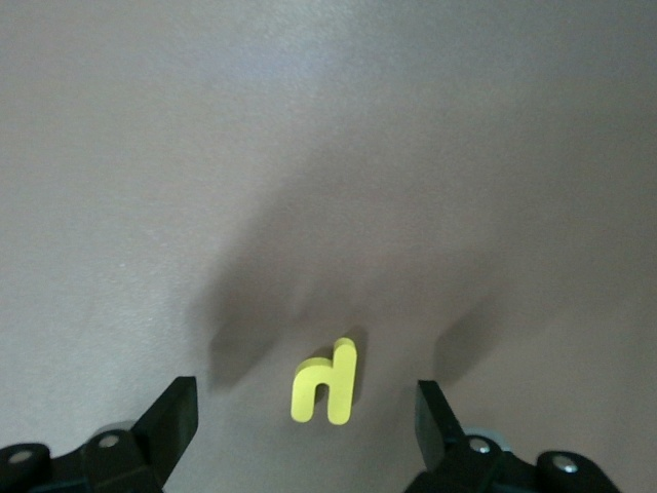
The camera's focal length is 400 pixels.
Question: Work out whether the point at (x=206, y=447) or the point at (x=78, y=160) is the more distant one.
Answer: point at (x=206, y=447)

Question: Guess how far the point at (x=607, y=107) is from the lens. (Unit: m) Number only.
Answer: 0.138

Question: Checking: how far is the point at (x=271, y=231) from my camera right now? (Unit: m) Number only.
Answer: 0.145

